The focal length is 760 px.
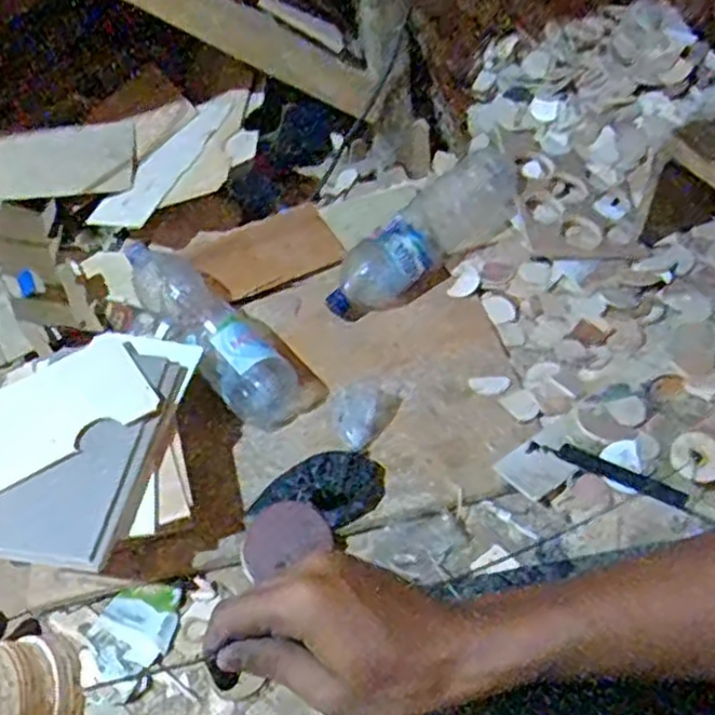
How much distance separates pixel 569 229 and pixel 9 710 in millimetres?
1001

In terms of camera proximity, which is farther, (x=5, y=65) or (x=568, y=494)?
(x=5, y=65)

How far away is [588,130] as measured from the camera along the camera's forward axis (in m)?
1.168

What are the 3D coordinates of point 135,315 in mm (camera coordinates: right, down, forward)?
(-301, -55, 1025)

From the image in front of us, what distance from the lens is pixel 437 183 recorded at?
1.097m

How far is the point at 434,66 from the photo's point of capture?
1.122 m

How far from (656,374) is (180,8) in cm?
74.2

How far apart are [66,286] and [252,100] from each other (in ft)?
1.232

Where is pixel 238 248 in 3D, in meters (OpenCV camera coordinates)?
(-0.170, -0.152, 1.084)

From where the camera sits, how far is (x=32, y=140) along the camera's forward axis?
46.06 inches

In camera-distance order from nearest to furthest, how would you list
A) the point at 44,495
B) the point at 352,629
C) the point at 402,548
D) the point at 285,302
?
1. the point at 352,629
2. the point at 44,495
3. the point at 402,548
4. the point at 285,302

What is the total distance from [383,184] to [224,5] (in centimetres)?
35.7

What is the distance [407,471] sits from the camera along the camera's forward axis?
874mm

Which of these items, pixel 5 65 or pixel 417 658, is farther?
pixel 5 65

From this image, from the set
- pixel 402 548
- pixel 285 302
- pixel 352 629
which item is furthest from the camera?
pixel 285 302

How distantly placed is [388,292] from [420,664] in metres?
0.724

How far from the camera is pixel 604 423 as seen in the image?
36.31 inches

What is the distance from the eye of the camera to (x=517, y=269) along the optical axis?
1090 millimetres

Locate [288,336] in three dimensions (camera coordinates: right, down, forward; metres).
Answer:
(-0.093, -0.027, 1.029)

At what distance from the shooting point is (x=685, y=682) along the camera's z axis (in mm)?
354

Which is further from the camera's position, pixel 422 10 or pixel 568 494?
pixel 422 10

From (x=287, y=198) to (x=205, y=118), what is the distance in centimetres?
16.6

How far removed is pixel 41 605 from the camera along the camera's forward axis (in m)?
0.770
